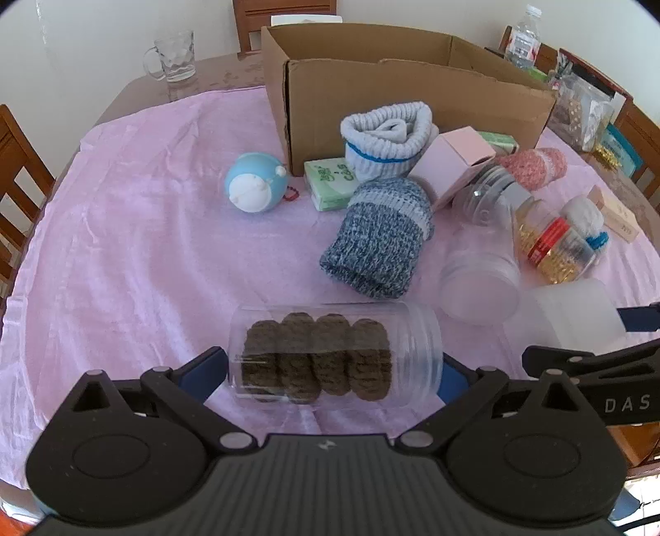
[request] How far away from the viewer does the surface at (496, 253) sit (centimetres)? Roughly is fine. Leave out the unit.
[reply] 15
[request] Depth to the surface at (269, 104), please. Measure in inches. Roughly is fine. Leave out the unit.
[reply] 13
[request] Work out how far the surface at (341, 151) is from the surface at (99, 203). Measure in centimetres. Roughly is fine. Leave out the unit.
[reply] 24
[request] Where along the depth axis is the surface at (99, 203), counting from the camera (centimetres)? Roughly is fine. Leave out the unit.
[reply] 23
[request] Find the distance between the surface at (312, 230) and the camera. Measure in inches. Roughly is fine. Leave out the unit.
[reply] 9
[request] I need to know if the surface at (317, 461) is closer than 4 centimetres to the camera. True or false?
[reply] False.
